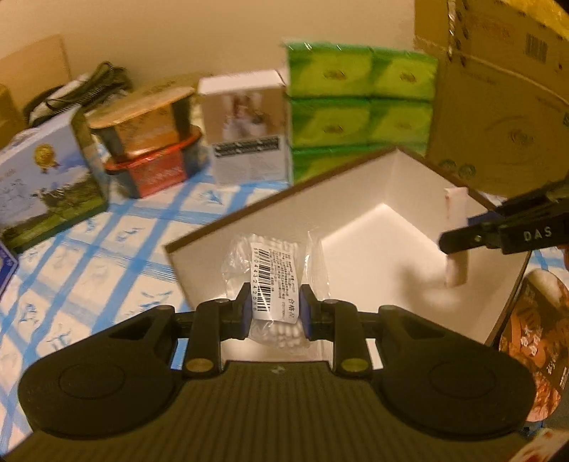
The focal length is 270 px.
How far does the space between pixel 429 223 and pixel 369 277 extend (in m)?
0.14

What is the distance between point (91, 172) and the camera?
1.324 ft

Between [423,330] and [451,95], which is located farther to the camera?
[451,95]

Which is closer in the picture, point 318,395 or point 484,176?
point 318,395

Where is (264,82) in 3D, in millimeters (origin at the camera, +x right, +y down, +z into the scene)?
(-20, -224, 373)

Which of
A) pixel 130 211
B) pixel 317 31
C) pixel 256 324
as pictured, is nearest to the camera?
pixel 256 324

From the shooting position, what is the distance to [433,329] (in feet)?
0.24

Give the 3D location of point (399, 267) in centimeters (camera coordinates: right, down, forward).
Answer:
(17.0, 5.9, 34.0)

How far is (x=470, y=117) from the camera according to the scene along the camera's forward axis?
1.160 feet

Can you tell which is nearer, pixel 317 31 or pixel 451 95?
pixel 451 95

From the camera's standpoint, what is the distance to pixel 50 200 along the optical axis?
36.9 cm

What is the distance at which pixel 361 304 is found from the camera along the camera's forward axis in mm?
305

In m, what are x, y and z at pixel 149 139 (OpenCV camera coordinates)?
(-0.225, -0.151, 0.412)

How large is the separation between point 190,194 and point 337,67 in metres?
0.34

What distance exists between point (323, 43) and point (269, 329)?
377 millimetres

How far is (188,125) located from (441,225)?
1.500 feet

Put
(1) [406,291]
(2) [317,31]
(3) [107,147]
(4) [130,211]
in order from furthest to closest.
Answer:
1. (2) [317,31]
2. (4) [130,211]
3. (3) [107,147]
4. (1) [406,291]

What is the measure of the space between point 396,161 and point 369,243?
13.0 cm

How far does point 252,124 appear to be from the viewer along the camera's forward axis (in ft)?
1.33

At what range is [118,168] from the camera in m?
0.41

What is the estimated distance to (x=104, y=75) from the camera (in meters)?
0.85

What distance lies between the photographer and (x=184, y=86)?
802 mm

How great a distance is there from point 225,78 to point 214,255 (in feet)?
1.01
